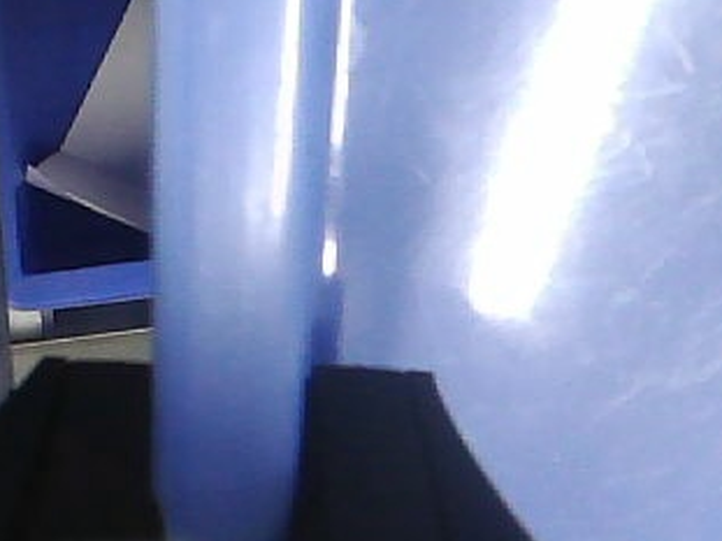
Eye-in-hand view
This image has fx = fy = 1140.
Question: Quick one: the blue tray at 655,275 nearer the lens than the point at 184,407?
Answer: No.

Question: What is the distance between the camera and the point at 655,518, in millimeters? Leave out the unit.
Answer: 169

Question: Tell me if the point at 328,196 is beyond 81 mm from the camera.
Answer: Yes.

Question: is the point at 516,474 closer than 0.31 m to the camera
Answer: Yes.

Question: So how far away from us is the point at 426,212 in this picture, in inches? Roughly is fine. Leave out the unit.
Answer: 6

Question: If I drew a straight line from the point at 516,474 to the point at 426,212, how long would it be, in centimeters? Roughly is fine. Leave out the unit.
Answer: 4

